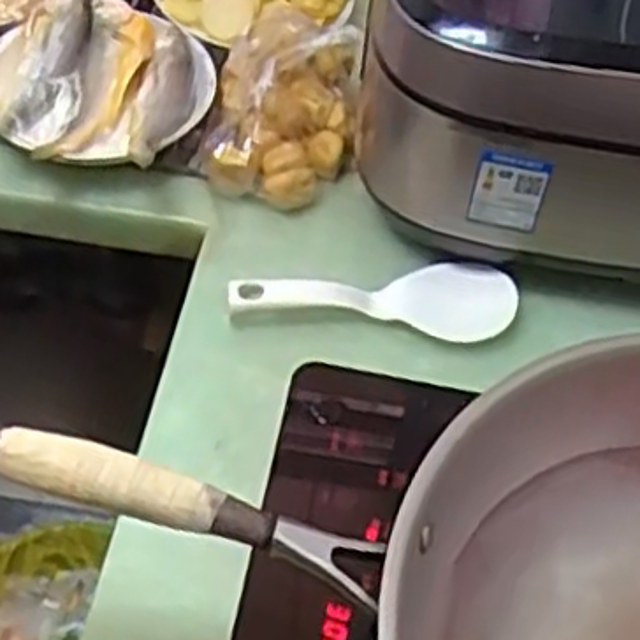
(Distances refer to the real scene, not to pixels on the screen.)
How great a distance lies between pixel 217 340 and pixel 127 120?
0.705 feet

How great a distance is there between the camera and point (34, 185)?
83.3 cm

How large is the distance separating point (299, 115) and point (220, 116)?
0.062 meters

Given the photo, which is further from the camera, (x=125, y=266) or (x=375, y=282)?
(x=125, y=266)

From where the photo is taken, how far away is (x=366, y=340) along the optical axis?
76.0 centimetres

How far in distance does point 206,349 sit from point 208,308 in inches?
1.46

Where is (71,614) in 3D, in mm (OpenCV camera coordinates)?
(-273, 320, 1248)

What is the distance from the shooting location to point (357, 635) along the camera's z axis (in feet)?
2.012

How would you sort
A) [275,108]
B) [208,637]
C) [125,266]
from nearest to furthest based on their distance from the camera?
1. [208,637]
2. [275,108]
3. [125,266]

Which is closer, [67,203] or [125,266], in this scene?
[67,203]

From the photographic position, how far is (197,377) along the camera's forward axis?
733 millimetres

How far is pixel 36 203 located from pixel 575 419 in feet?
1.497

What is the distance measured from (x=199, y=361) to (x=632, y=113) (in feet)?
1.059

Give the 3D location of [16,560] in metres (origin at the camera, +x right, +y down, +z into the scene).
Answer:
(-0.333, 0.260, 1.241)

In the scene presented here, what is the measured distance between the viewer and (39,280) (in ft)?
4.406

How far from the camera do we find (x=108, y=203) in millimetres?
826

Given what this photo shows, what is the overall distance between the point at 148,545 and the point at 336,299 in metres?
0.212

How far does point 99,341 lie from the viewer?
54.07 inches

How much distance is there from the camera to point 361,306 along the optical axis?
0.766 metres

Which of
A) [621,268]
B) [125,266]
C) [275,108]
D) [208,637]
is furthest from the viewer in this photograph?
[125,266]

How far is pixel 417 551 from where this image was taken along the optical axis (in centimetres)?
52.8

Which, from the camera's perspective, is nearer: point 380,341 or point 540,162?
point 540,162

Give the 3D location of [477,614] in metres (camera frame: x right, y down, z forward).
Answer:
(0.073, 0.134, 0.521)
